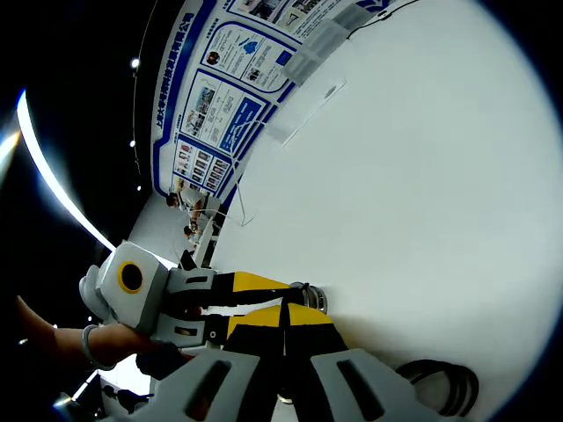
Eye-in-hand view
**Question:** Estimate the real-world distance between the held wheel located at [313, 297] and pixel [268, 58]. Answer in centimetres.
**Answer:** 216.1 cm

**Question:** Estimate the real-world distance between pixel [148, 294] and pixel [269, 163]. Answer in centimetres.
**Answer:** 46.1 cm

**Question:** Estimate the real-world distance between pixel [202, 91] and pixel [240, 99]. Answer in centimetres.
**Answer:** 53.2 cm

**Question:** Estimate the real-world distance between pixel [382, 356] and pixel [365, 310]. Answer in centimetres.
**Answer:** 3.3 cm

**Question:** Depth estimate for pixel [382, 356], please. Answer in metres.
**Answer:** 0.071 m

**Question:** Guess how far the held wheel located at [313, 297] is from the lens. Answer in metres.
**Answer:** 0.128 m

